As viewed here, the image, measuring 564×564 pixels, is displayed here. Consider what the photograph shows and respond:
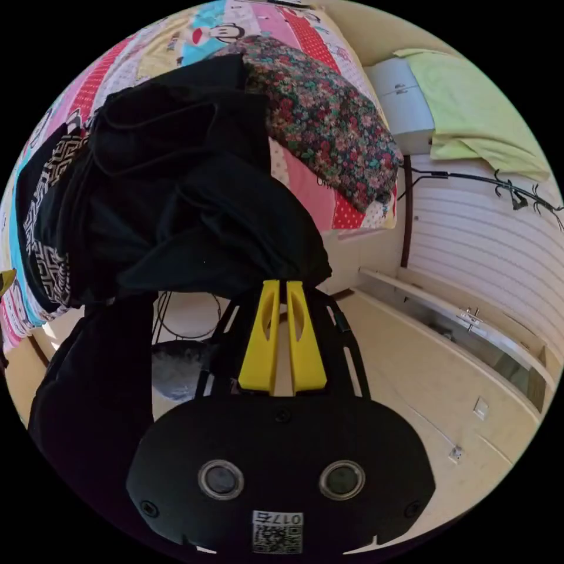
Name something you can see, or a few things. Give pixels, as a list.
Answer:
- black knit [188,194]

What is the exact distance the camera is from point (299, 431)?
1.55 inches

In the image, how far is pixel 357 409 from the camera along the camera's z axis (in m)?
0.044

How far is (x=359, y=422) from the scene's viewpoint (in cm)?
4.0
